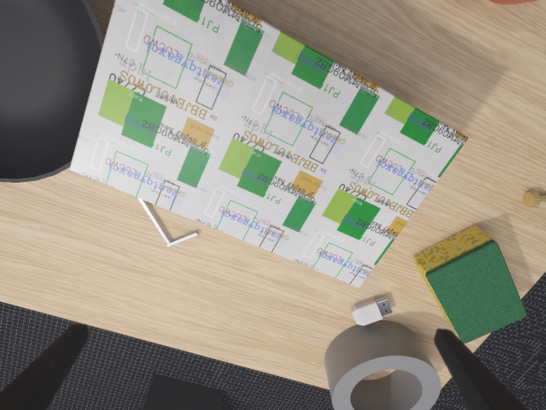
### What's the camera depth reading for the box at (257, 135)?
7.6 inches

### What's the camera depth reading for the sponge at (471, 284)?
12.3 inches

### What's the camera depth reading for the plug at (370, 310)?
13.9 inches

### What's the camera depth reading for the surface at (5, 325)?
60.8 inches

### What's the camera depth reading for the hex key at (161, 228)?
12.3 inches

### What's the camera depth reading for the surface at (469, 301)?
12.7 inches

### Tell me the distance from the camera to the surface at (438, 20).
10.0 inches

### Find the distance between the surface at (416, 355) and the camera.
13.2 inches

